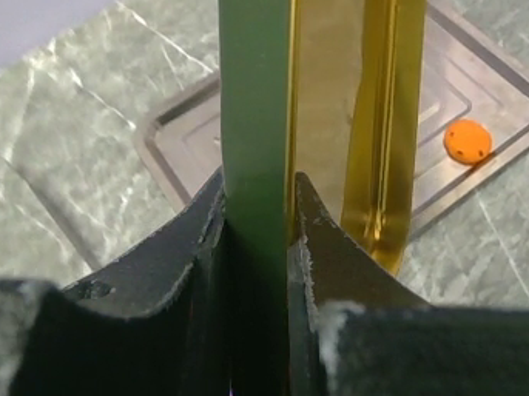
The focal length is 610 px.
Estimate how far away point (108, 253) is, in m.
0.535
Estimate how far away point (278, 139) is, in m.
0.099
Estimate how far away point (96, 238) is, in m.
0.545
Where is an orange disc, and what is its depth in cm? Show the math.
Location: (468, 139)
Endpoints: (444, 141), (491, 141)
Span in the image = 491 - 444 = 47 px
True span ~ 4.1 cm
Depth = focal length * true span / span in the image = 610 * 4.1 / 47 = 53.2 cm
